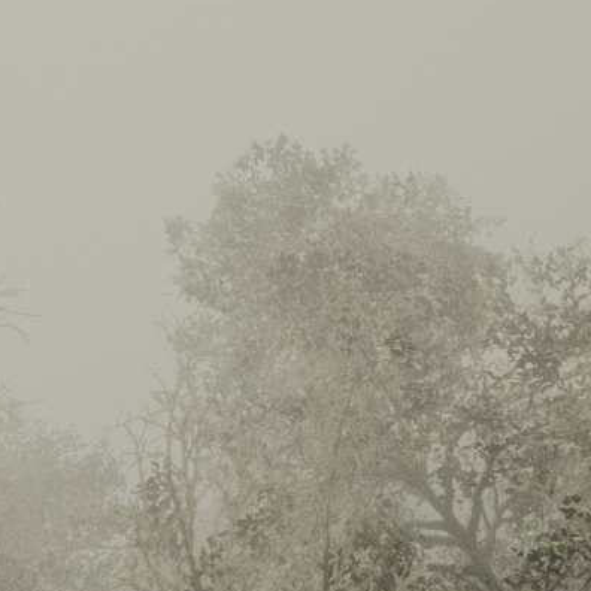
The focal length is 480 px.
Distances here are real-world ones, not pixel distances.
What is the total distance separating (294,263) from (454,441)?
18.8ft

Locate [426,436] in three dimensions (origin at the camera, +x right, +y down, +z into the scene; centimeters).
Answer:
(253, 270, 892)

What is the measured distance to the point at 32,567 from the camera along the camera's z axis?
1208 centimetres

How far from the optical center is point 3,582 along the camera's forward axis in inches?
406

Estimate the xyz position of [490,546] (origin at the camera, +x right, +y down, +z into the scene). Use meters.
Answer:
(4.54, 5.82, 10.64)

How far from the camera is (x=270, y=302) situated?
10.2 m

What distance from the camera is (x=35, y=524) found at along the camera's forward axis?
1377cm

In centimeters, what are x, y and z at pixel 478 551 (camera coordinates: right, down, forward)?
(420, 584, 1050)

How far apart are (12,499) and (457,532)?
44.5ft

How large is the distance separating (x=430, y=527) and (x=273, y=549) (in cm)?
644

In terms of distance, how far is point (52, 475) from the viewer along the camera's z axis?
16.2m

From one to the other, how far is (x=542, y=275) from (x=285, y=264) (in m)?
5.04

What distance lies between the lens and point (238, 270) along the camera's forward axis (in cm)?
1240

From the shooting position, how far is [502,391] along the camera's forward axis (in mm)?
9273

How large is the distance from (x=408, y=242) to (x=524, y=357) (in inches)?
214

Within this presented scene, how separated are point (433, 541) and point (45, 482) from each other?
1081cm

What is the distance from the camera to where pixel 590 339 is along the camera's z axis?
336 inches

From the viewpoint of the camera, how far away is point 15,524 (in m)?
14.2
